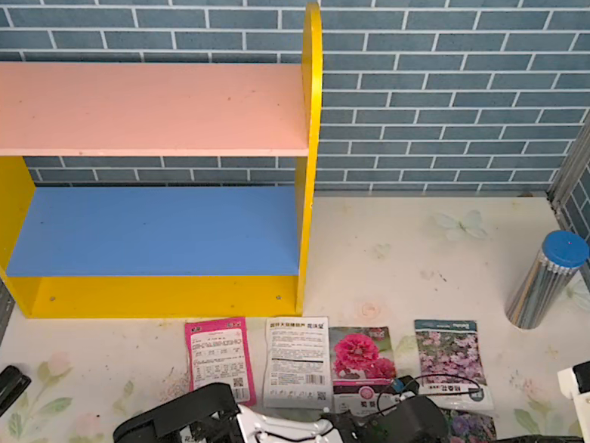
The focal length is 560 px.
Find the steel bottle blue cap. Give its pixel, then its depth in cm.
(550, 271), 90.1 cm
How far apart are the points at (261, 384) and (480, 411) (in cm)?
36.5
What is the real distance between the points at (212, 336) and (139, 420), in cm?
47.8
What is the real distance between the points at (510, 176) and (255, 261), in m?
0.673
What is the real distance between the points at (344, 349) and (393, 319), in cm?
11.3
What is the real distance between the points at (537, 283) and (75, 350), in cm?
80.5
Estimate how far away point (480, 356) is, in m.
0.977
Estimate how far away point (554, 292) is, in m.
0.935
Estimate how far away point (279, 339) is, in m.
0.994
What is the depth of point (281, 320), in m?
1.022
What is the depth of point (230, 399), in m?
0.528
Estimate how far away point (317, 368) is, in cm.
96.9
